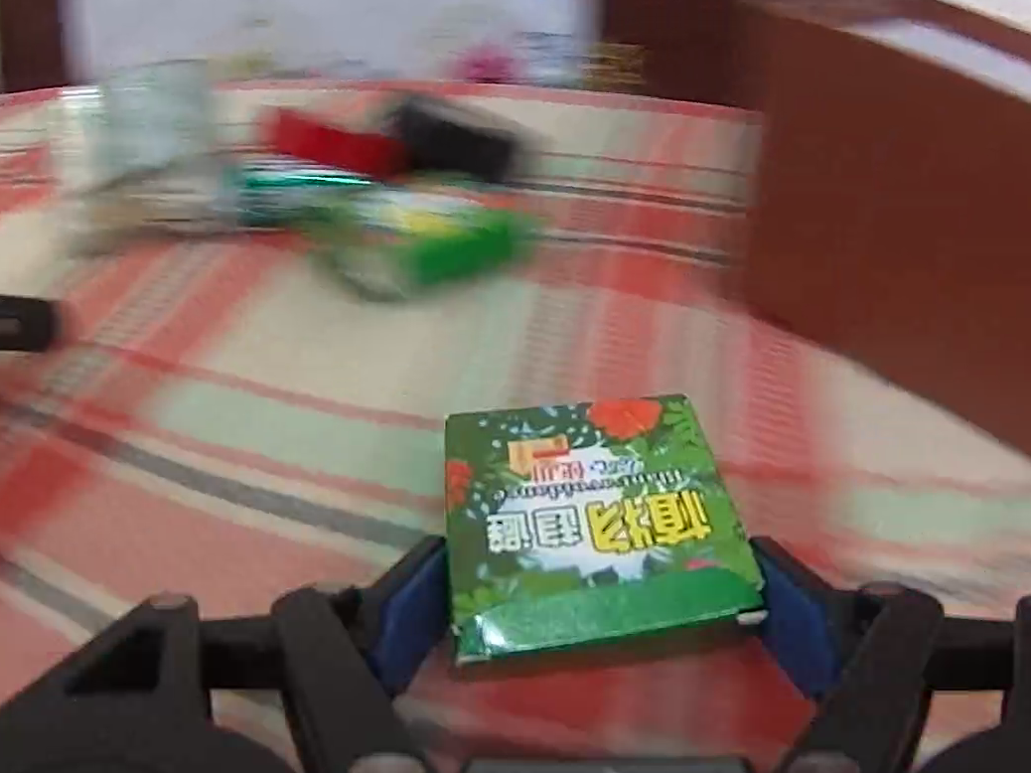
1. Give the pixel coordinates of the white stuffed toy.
There isn't a white stuffed toy in this view.
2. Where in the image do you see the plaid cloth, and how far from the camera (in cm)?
x=191, y=494, 16.7 centimetres
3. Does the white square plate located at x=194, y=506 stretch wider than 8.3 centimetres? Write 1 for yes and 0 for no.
I don't see the white square plate anywhere in the frame.
